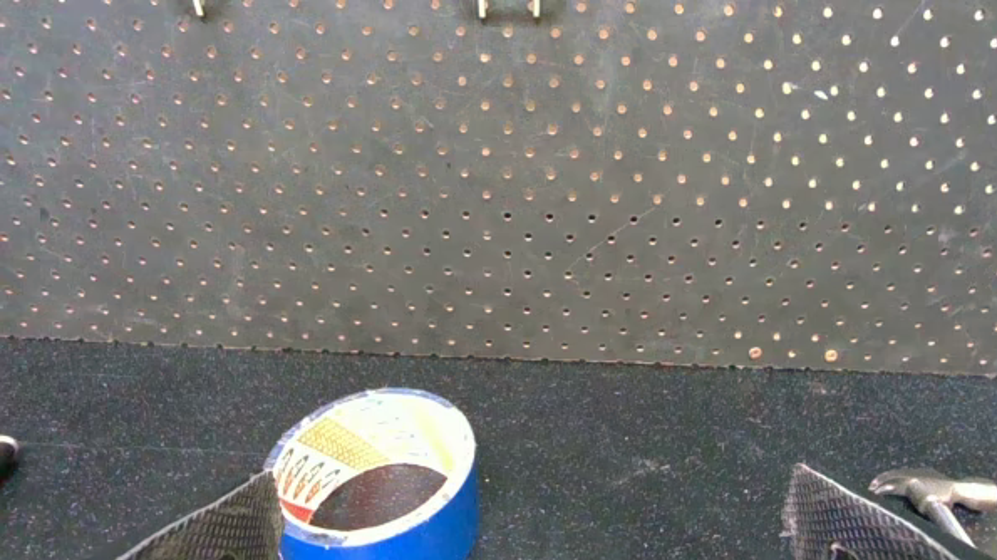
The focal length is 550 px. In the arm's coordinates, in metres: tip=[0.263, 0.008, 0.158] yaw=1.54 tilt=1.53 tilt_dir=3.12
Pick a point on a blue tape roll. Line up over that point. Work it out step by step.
Blue tape roll: pixel (377, 495)
Where the gripper would land: below the picture
Gap right in the picture ≈ -0.080 m
Gap up in the picture ≈ 0.121 m
Picture right, in the arm's axes = (cos(yaw), sin(yaw)) = (cos(1.54), sin(1.54)) = (0.031, 1.000)
Picture up, in the arm's axes = (-sin(yaw), cos(yaw)) = (-1.000, 0.031)
Move = gap right · picture right + gap up · picture up = -0.080 · (0.031, 1.000) + 0.121 · (-1.000, 0.031) = (-0.123, -0.076) m
Goal = tip + move = (0.263, 0.008) + (-0.123, -0.076) = (0.140, -0.068) m
Length of the move = √((-0.123)² + (-0.076)²) = 0.145 m
Lined up before moving (within 0.02 m)? 0.145 ≥ 0.02, so no
